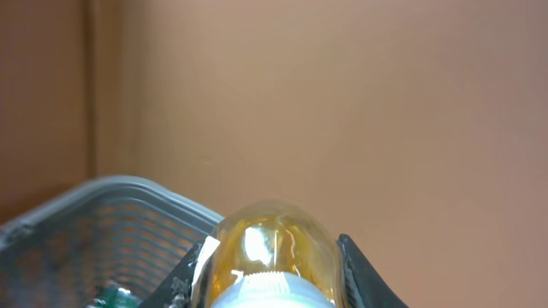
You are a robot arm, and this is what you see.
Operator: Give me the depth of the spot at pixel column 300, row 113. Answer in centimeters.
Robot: 50.1 cm.
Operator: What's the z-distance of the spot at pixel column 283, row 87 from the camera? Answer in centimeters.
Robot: 49.0 cm.
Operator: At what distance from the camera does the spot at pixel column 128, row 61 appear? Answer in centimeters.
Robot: 55.6 cm.
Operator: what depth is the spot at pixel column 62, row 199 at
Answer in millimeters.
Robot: 360 mm.
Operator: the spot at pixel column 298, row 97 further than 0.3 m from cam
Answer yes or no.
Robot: Yes.
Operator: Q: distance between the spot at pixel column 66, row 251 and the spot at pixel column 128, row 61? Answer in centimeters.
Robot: 36.7 cm.
